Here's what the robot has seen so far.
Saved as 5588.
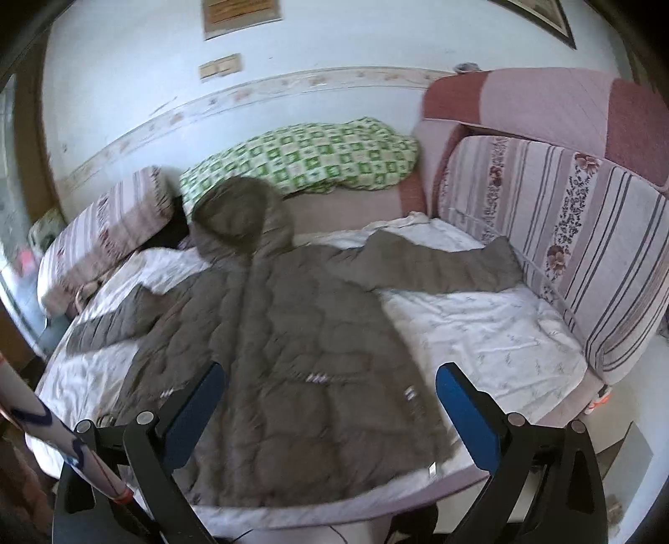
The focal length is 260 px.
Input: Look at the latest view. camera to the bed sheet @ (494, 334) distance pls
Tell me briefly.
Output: It's 38.9 cm away.
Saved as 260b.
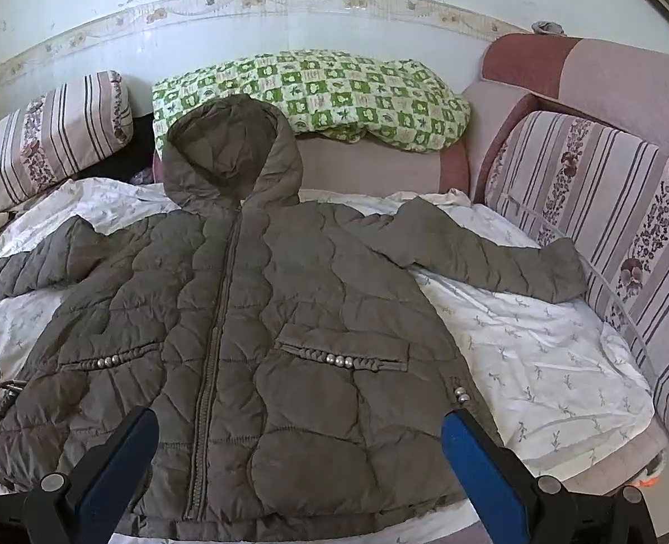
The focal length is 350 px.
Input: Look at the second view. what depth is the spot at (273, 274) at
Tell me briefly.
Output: 48.4 cm from the camera.
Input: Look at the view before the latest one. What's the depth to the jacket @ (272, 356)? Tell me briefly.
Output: I'd estimate 40.7 cm.
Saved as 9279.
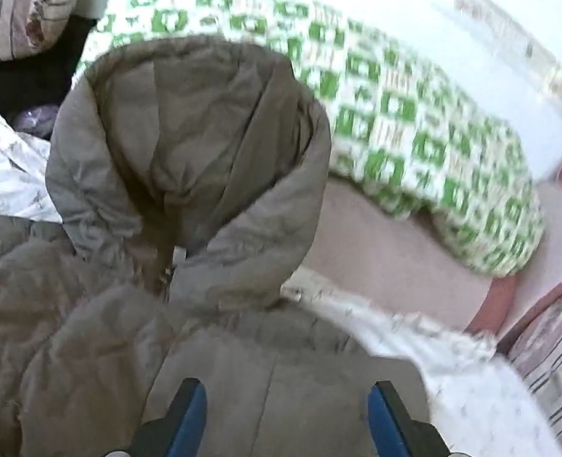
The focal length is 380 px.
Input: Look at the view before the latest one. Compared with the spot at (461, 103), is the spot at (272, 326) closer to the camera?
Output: yep
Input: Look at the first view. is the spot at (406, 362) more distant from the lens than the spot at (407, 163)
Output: nope
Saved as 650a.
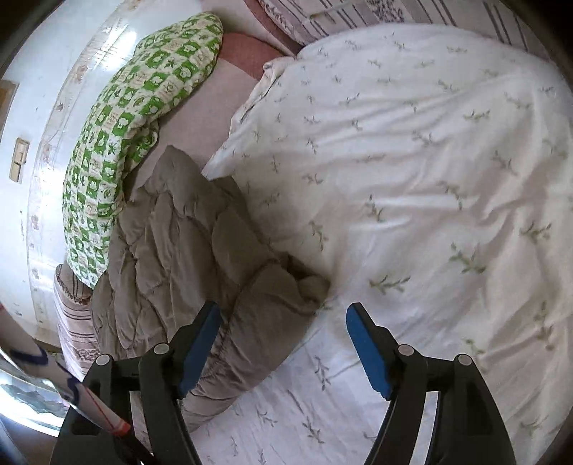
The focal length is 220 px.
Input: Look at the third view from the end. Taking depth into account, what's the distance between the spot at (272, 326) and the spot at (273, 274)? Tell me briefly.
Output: They're about 11.2 cm apart.
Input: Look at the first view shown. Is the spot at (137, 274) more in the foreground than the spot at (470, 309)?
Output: nope
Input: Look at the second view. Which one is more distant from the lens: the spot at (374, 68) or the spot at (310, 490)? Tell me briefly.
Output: The spot at (374, 68), I'd say.
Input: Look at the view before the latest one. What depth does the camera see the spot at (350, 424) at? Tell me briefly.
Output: It's about 23.6 cm away.
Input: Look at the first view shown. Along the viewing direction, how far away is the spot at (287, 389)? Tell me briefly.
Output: 34.1 cm from the camera.
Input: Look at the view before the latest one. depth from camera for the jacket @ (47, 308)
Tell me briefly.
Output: Roughly 20.9 cm.
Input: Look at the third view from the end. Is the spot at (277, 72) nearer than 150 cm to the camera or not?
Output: yep
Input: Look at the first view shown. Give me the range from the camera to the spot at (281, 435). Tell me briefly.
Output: It's roughly 27.6 cm from the lens.
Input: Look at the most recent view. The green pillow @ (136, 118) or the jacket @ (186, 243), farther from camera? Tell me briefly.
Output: The green pillow, it's more distant.
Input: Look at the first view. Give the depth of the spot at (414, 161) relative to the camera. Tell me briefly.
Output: Roughly 78.3 cm from the viewpoint.
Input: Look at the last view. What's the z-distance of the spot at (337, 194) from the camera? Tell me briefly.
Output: Approximately 17.6 cm.
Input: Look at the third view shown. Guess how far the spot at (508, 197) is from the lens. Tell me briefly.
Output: Estimated at 48.1 cm.
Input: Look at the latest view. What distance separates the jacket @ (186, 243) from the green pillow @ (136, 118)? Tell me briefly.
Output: 30.6 cm or so.
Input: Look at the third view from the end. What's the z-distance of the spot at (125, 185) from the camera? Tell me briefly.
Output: About 72.6 cm from the camera.
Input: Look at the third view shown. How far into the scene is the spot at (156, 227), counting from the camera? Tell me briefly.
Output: 39.0 cm.
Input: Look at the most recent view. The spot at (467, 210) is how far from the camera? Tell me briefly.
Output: About 10.1 cm.
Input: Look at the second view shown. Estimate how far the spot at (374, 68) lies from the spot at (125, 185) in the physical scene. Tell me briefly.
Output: I'd say 67.0 cm.
